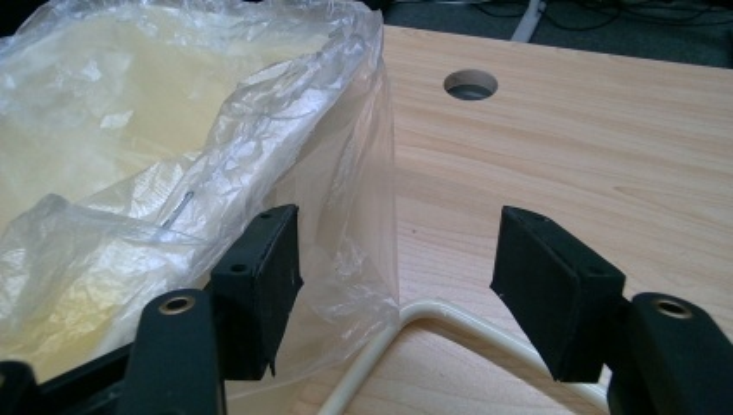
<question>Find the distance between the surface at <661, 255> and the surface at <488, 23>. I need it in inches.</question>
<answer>67.3</answer>
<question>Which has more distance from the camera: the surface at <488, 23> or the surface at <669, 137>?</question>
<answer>surface at <488, 23></answer>
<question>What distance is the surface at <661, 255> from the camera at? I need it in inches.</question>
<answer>9.1</answer>
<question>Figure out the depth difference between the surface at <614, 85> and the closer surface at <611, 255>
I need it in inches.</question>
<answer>3.9</answer>
